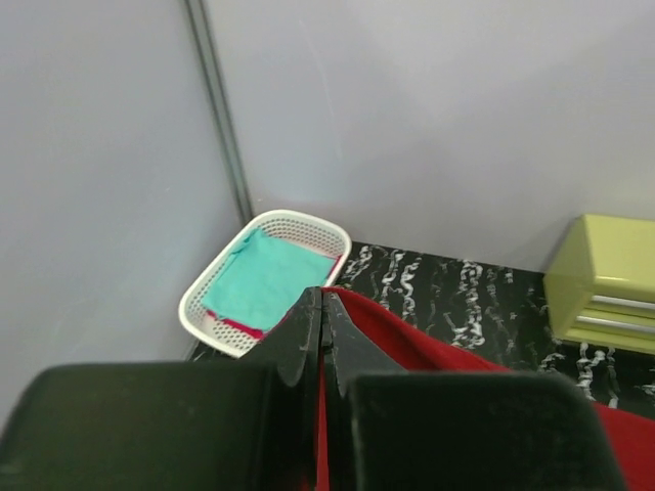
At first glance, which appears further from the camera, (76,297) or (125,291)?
(125,291)

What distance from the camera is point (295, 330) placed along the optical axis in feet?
0.331

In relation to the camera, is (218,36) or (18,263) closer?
(18,263)

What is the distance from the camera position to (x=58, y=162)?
474 mm

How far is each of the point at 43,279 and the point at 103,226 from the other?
10.7cm

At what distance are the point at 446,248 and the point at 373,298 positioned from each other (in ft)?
0.675

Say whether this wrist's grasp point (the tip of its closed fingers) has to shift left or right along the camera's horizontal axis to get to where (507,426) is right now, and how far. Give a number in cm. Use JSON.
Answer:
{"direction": "right", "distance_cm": 1.6}

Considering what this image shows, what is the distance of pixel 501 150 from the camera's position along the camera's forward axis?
0.686 meters

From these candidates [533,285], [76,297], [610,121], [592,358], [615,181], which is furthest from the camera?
[533,285]

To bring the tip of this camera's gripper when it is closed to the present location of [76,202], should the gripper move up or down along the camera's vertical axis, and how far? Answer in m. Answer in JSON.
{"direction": "up", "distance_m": 0.080}

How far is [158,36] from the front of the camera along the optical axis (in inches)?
23.16

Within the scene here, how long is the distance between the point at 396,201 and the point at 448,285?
21.5 cm

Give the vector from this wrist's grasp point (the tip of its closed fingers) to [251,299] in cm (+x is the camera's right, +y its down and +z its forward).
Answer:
(-15.5, 8.2, 65.9)

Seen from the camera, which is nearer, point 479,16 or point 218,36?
point 479,16

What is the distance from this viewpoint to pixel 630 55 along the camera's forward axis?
1.769ft

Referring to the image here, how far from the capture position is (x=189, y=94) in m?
0.686

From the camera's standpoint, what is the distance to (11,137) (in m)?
0.418

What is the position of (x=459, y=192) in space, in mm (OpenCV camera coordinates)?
(253, -110, 774)

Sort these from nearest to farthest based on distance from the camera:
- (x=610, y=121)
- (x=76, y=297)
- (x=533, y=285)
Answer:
(x=76, y=297), (x=610, y=121), (x=533, y=285)

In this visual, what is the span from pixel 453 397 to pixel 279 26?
0.708 meters

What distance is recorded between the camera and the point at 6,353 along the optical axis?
0.456 meters

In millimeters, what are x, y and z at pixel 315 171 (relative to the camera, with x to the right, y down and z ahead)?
(-28, -162, 832)

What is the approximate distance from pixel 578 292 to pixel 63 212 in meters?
0.789

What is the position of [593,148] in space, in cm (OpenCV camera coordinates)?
(42.9, -16.3, 64.1)

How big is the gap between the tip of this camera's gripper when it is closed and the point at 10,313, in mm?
476

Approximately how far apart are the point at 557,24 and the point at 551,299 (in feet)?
1.650

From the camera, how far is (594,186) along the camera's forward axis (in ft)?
2.256
